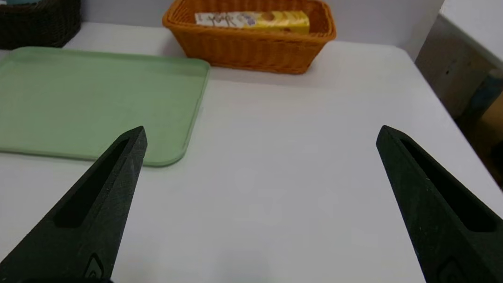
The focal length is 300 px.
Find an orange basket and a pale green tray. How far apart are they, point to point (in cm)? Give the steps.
Orange basket: pixel (280, 52), depth ≈ 51.5 cm
Pale green tray: pixel (52, 103), depth ≈ 45.9 cm
Difference across the image ≈ 36.8 cm
Depth difference = 51.5 − 45.9 = 5.6 cm
Total distance = √(difference across the image² + depth difference²) = √(36.8² + 5.6²) = 37.2 cm
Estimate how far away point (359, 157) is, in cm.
40.4
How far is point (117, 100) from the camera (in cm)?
47.0
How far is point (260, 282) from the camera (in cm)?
27.9
